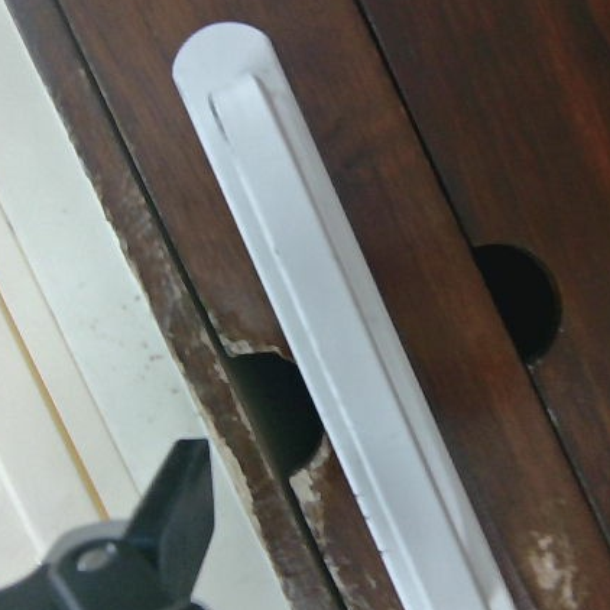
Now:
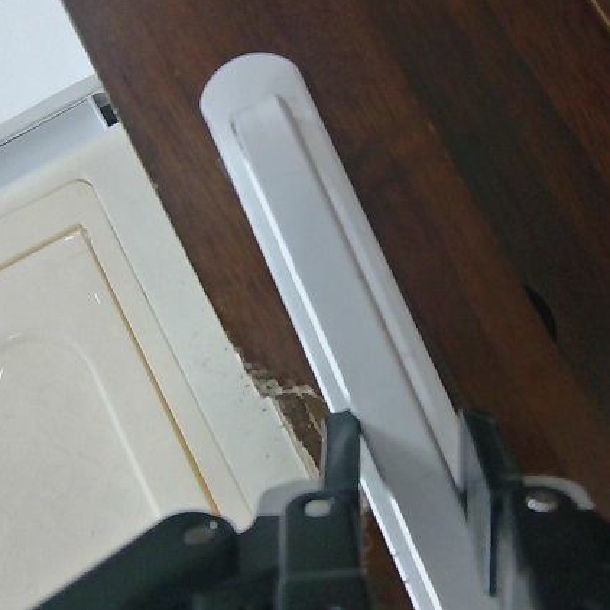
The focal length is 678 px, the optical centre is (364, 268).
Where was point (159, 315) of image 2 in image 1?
[31, 255]
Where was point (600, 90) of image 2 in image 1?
out of view
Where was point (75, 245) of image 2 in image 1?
out of view
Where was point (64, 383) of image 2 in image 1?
out of view
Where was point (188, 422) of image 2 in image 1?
[70, 402]
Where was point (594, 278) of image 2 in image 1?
out of view
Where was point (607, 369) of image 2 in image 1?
out of view
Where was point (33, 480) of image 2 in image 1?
out of view
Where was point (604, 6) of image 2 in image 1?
out of view
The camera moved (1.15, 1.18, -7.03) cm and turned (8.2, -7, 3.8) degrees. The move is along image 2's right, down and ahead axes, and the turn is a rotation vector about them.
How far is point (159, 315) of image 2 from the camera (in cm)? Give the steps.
Match in image 1: (31, 255)
Lens distortion: small
Corrected for the turn = (31, 255) rotated by (-8.2, 7, -3.8) degrees = (129, 369)
Disparity in y = 369 − 315 = 54 px
Pixels from centre = 369 − 268 = 101 px
Depth = (focal length × move down − pixels from centre × move ahead) / disparity = (678 × 1.18 − 101 × (-7.03)) / 54 = (800.04 − (-710.03)) / 54 = 1510.07 / 54 = 28.0 cm
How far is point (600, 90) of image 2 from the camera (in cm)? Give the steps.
Match in image 1: out of view, so can't triangulate
Estimated depth ≈ 27.1 cm
